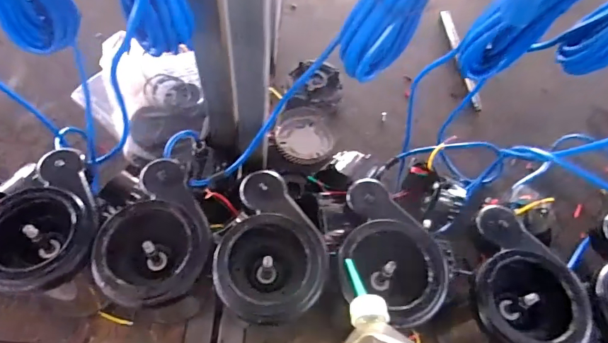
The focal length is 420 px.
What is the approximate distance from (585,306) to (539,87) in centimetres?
54.5

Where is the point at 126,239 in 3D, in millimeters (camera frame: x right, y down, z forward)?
(-207, 79, 484)

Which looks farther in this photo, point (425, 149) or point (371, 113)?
point (371, 113)

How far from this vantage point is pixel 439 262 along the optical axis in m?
0.46

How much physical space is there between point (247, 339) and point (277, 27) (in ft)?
2.02

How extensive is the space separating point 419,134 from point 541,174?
21.8 cm

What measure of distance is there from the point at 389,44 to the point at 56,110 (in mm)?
654

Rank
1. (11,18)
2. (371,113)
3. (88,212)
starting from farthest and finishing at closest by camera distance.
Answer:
(371,113)
(88,212)
(11,18)

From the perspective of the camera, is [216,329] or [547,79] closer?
[216,329]

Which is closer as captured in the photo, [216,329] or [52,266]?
[52,266]

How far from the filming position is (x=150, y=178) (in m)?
0.48

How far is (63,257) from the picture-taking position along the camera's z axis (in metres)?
0.43

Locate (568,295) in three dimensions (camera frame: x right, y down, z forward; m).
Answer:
(0.281, 0.131, 0.450)

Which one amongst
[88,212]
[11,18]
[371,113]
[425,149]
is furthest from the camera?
[371,113]

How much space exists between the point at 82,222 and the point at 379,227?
32.9cm

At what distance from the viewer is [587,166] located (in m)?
0.79

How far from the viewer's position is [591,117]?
0.80 meters

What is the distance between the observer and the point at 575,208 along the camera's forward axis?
716 mm

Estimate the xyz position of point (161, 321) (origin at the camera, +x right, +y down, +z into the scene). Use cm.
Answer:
(-19.8, 20.7, 57.5)

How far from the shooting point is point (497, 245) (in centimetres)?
48.7

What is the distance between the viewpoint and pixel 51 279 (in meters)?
0.43

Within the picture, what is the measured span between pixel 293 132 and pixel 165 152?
25.9 cm

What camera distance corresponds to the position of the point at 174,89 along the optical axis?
69.8 cm
